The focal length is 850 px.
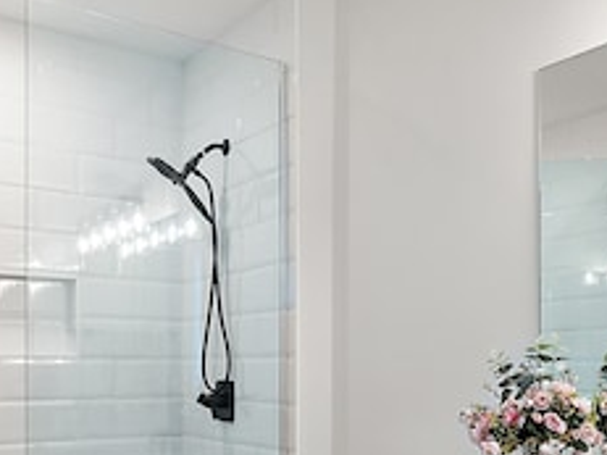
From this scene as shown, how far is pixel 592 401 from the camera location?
5.63 feet

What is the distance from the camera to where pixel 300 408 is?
107 inches

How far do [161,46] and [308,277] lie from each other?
817mm

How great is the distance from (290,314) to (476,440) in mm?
1106

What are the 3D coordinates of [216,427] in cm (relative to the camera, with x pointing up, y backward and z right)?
(-65, -282, -28)

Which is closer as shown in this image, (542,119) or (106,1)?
(542,119)

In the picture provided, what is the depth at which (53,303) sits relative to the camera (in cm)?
270

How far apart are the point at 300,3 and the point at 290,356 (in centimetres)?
114

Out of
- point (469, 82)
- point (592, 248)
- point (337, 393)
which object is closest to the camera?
point (592, 248)

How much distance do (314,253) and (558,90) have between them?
1075 millimetres

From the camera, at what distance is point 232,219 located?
9.49 ft

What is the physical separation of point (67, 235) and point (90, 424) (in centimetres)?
58

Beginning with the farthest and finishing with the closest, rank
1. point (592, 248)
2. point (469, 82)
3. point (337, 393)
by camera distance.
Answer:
point (337, 393)
point (469, 82)
point (592, 248)

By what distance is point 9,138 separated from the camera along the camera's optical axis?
335cm

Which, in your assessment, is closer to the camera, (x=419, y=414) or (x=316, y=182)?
(x=419, y=414)

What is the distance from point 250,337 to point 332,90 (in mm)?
853

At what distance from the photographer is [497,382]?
2003 millimetres

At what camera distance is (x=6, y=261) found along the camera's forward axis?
129 inches

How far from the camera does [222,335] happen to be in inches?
112

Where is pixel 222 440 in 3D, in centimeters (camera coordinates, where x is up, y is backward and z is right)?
(-70, -282, -26)

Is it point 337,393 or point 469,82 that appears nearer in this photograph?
point 469,82

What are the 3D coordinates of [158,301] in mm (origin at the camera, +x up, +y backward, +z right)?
(-239, -2789, -435)

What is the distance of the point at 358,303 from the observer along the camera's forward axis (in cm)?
268
